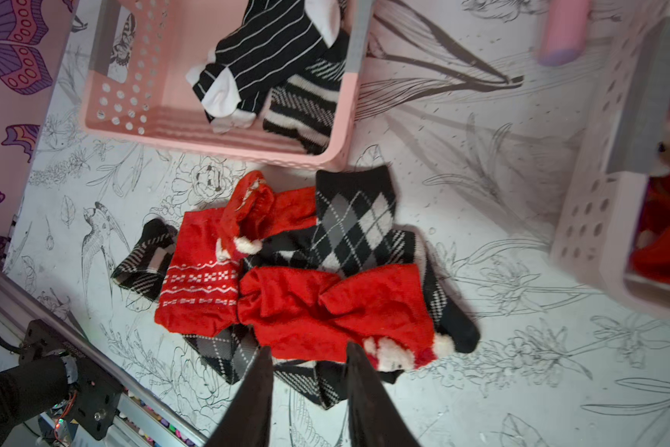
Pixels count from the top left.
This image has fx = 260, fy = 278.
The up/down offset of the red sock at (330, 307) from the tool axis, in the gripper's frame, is 0.074 m down.
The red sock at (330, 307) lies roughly 0.124 m from the fingertips.
